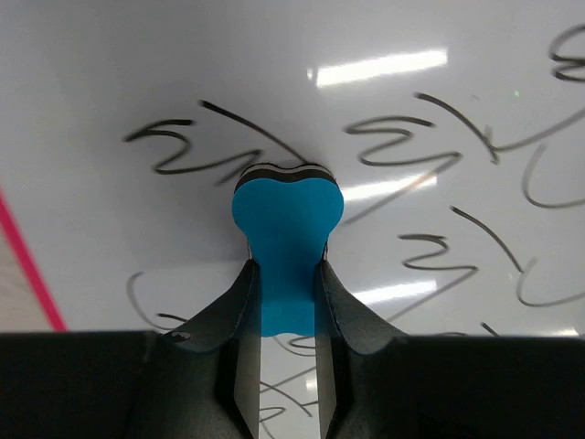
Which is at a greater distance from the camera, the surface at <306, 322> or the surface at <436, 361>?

the surface at <306, 322>

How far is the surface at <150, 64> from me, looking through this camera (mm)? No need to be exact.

124 millimetres

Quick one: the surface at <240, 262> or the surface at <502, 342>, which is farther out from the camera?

the surface at <240, 262>

